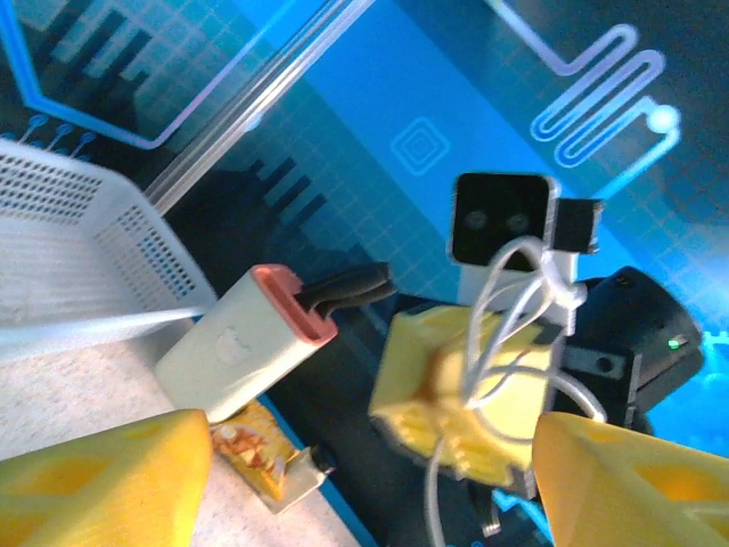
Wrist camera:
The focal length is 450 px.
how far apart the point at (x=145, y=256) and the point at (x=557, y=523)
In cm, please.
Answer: Around 67.8 cm, point to point.
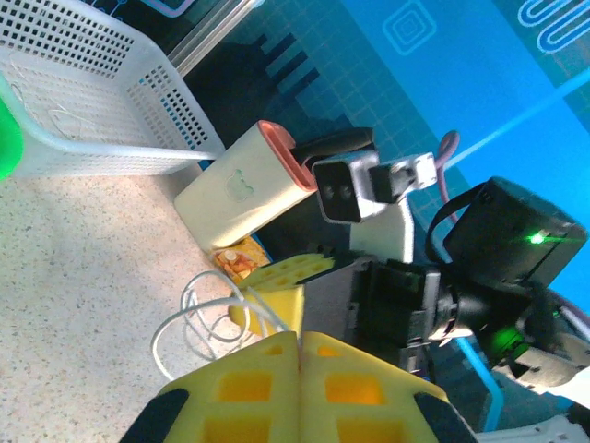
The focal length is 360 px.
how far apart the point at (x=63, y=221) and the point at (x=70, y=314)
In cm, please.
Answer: Around 11.4 cm, point to point.
